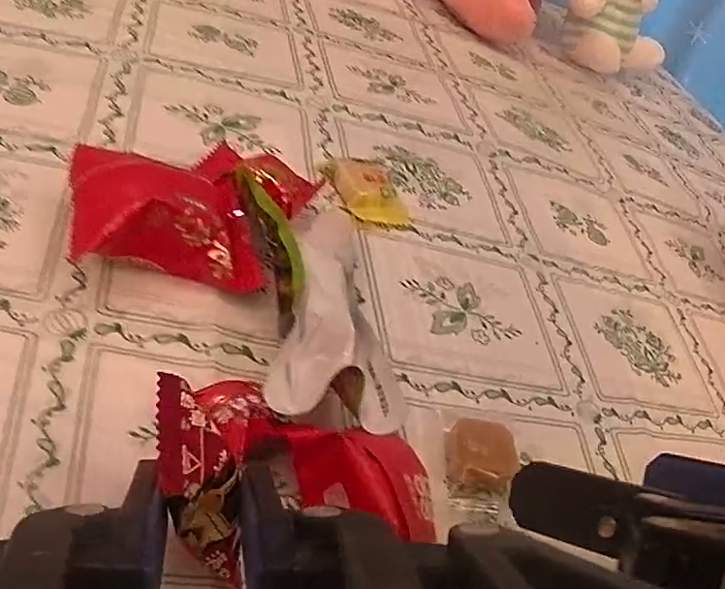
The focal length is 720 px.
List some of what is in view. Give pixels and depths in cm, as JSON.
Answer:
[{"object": "small yellow packet", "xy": [367, 190], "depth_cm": 30.8}, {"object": "dark red snack wrapper", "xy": [203, 466], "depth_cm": 13.9}, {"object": "larger red packet", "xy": [164, 219], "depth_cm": 22.3}, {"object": "bright red packet", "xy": [362, 471], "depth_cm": 18.5}]

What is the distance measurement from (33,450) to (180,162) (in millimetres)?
152

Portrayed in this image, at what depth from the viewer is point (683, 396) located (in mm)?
320

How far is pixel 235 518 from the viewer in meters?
0.14

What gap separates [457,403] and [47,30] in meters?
0.26

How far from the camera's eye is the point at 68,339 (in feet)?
0.67

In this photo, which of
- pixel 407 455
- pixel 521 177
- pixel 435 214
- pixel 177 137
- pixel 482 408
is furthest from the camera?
pixel 521 177

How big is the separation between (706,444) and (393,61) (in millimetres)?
292

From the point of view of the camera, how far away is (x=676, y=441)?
11.61 inches

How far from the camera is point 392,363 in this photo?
0.26 m

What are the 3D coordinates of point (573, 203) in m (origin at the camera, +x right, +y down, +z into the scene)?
(0.123, -0.051, 0.405)

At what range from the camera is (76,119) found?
284 millimetres

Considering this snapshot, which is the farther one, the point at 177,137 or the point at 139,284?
the point at 177,137

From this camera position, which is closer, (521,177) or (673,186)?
(521,177)

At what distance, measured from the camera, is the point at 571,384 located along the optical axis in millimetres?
291

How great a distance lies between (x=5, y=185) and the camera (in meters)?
0.24

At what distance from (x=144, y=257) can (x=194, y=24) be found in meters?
0.20

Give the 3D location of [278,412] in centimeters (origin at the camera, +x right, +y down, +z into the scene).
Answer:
(-2.2, 3.2, 19.4)
